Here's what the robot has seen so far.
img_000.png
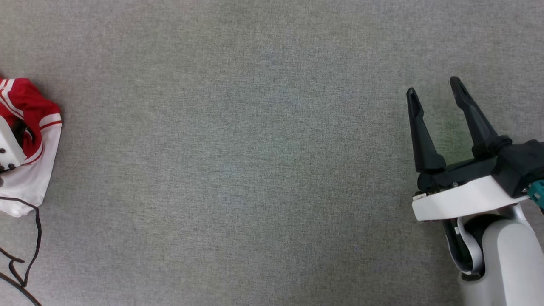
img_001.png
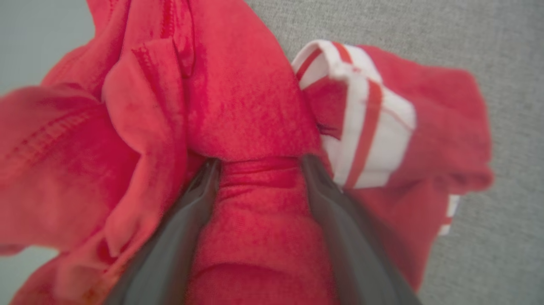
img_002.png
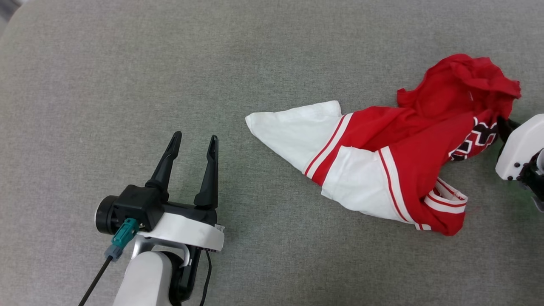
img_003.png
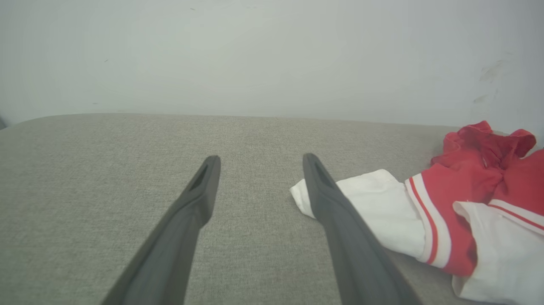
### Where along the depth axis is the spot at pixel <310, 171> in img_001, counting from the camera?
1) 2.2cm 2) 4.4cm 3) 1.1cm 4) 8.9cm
4

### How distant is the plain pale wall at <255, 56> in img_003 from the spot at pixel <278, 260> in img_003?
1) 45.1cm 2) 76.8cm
1

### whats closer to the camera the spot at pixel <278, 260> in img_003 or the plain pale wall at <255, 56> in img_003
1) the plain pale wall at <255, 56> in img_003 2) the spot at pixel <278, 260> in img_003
2

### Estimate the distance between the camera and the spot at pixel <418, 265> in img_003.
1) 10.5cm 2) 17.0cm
2

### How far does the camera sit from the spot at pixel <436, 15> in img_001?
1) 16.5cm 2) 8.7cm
2

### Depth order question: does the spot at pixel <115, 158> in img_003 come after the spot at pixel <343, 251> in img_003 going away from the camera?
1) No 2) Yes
2

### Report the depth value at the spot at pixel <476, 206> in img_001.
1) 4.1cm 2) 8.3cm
2

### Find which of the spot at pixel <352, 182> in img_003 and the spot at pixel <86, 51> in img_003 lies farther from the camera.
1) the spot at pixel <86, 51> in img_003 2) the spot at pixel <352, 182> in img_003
1

